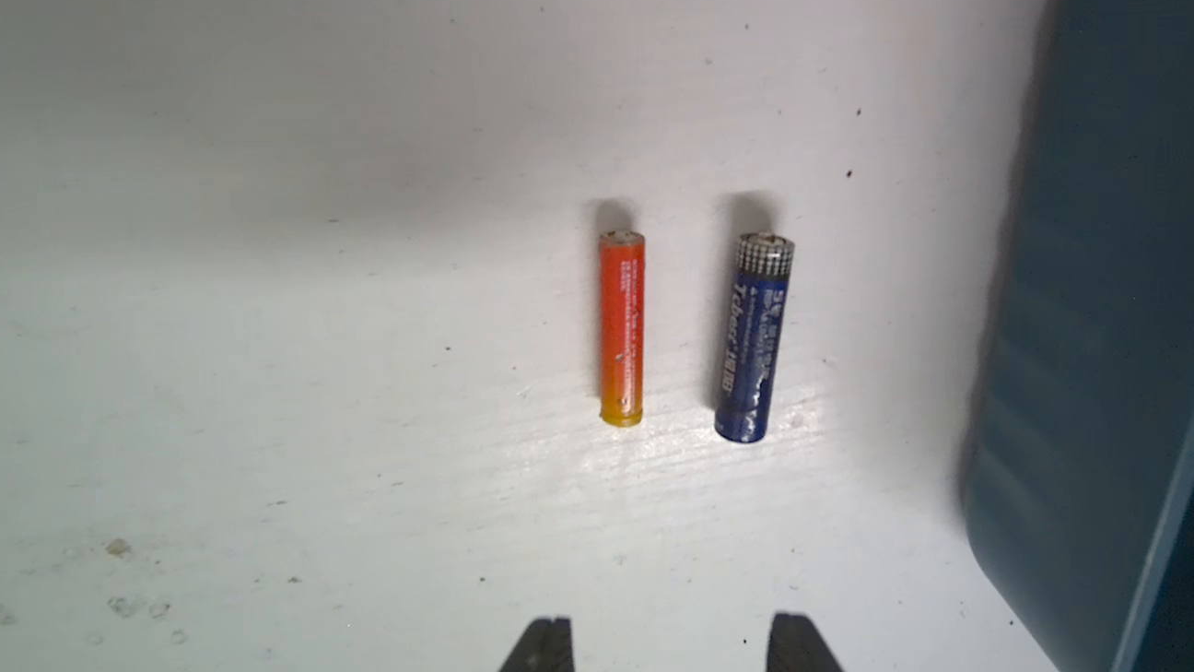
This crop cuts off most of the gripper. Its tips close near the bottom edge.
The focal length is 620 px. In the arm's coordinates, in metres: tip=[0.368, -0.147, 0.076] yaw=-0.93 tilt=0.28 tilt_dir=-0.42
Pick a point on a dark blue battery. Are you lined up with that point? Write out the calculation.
Dark blue battery: at (754, 338)
Going straight down, the gripper lands at: (613, 422)
Offset right in the picture ~ 0.032 m
Offset up in the picture ~ 0.023 m
Picture right, in the arm's axes = (cos(yaw), sin(yaw)) = (cos(-0.93), sin(-0.93)) = (0.598, -0.802)
Picture up, in the arm's axes = (-sin(yaw), cos(yaw)) = (0.802, 0.598)
Move = offset right * picture right + offset up * picture up = 0.032 * (0.598, -0.802) + 0.023 * (0.802, 0.598) = (0.038, -0.012) m
Target = tip + move = (0.368, -0.147) + (0.038, -0.012) = (0.406, -0.159) m
Distance to move = sqrt(0.038**2 + (-0.012)**2) = 0.040 m
Lined up (within 0.02 m)? 0.040 >= 0.02, so no
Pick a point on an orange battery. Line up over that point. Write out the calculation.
Orange battery: at (621, 329)
Going straight down, the gripper lands at: (613, 422)
Offset right in the picture ~ 0.002 m
Offset up in the picture ~ 0.027 m
Picture right, in the arm's axes = (cos(yaw), sin(yaw)) = (cos(-0.93), sin(-0.93)) = (0.598, -0.802)
Picture up, in the arm's axes = (-sin(yaw), cos(yaw)) = (0.802, 0.598)
Move = offset right * picture right + offset up * picture up = 0.002 * (0.598, -0.802) + 0.027 * (0.802, 0.598) = (0.023, 0.015) m
Target = tip + move = (0.368, -0.147) + (0.023, 0.015) = (0.391, -0.132) m
Distance to move = sqrt(0.023**2 + 0.015**2) = 0.027 m
Lined up before moving (within 0.02 m)? 0.027 >= 0.02, so no
